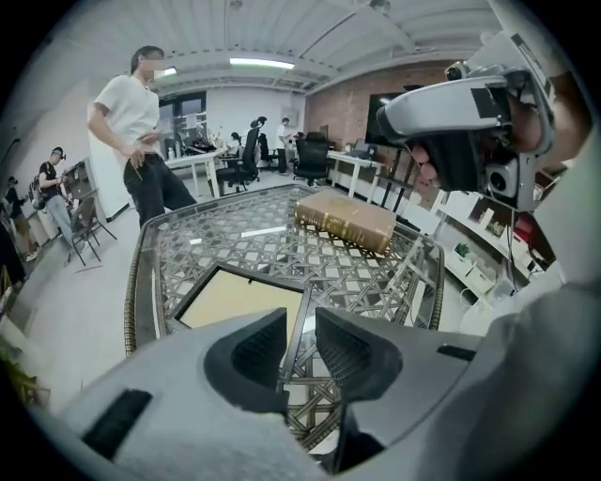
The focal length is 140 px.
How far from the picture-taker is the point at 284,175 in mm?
3816

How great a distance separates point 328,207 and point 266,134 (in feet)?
16.203

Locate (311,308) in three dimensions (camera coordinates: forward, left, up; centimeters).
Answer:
(18.1, -1.5, -9.5)

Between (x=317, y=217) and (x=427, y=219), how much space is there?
2.147m

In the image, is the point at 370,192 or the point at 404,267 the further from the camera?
the point at 370,192

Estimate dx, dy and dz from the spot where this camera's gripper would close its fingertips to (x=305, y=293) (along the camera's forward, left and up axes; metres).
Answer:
(0.071, 0.001, -0.020)

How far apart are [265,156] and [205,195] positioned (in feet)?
8.757

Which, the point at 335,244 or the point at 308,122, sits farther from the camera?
the point at 308,122

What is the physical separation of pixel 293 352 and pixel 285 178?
378.7 cm

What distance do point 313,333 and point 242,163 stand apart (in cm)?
209.7

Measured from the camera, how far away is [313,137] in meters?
2.199

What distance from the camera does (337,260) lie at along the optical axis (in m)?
0.262

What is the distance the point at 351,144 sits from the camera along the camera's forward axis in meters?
2.344

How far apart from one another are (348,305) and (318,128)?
14.930 ft

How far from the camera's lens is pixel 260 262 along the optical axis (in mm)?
243

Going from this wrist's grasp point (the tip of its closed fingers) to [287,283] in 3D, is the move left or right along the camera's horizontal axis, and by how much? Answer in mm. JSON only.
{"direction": "left", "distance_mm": 25}

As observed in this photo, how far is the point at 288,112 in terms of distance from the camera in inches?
144.39

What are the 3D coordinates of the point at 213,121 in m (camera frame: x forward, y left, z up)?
(3.104, 2.583, 3.485)

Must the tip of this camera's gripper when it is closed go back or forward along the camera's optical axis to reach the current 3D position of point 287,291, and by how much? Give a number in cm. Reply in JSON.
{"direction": "forward", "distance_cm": 7.4}

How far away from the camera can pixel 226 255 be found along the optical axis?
249 millimetres

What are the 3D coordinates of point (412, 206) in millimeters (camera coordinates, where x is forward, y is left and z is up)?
(1747, -1654, 478)

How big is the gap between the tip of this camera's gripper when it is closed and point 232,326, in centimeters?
6.1

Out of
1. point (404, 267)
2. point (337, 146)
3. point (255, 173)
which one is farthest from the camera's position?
point (337, 146)

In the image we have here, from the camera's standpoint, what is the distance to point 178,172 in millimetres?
3404

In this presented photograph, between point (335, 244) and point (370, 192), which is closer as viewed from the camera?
point (335, 244)

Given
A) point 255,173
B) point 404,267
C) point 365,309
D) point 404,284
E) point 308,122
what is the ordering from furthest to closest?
point 308,122 → point 255,173 → point 404,267 → point 404,284 → point 365,309

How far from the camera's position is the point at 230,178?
5.308 ft
